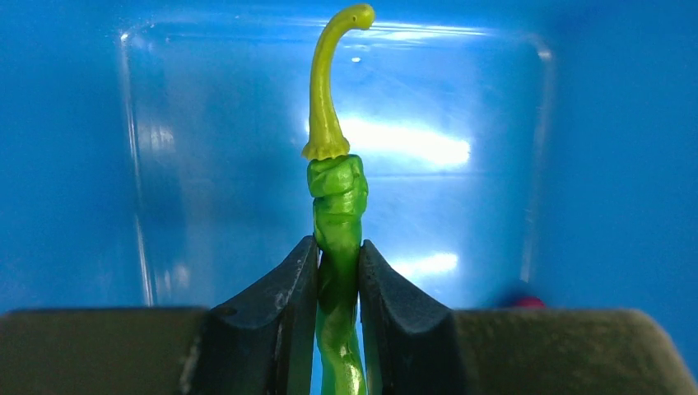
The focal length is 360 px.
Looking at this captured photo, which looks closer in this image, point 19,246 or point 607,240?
point 19,246

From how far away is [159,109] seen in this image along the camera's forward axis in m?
0.183

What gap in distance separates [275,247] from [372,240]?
0.058 meters

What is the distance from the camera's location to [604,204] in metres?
0.187

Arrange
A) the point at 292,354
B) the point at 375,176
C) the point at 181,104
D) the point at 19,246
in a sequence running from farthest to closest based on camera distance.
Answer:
1. the point at 375,176
2. the point at 181,104
3. the point at 19,246
4. the point at 292,354

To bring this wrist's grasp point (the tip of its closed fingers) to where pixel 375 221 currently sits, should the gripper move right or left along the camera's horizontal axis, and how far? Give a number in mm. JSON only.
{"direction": "right", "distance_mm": 22}

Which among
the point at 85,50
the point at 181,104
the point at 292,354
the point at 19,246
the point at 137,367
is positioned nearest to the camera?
the point at 137,367

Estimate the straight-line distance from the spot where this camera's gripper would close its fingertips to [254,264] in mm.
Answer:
78

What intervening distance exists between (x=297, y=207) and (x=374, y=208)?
0.149 ft

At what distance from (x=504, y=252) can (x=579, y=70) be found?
116 mm

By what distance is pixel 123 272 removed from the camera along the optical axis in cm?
18.5

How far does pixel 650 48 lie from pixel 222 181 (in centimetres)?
21.8

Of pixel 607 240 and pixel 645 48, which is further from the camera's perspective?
pixel 607 240

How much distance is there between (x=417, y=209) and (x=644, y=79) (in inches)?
4.97

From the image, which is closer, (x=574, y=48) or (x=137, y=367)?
(x=137, y=367)

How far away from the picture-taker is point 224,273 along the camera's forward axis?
0.672 ft

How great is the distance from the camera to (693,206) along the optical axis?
15.0 cm

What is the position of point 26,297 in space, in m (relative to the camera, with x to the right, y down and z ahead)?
(-0.112, 0.034, 0.124)

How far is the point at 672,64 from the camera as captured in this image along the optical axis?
0.154m

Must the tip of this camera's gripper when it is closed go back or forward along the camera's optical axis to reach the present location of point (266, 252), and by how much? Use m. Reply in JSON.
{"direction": "forward", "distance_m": 0.057}

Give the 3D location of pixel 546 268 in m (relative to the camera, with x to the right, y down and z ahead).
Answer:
(0.130, 0.043, 0.224)

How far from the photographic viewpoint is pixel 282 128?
0.196m

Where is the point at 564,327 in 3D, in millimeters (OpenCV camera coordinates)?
(20, 12, 32)

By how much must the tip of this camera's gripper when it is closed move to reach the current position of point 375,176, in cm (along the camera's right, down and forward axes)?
(2.1, -3.3, 6.1)

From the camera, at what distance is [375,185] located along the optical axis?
0.211 metres

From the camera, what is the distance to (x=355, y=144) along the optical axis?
20.4 cm

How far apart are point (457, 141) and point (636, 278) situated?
0.373ft
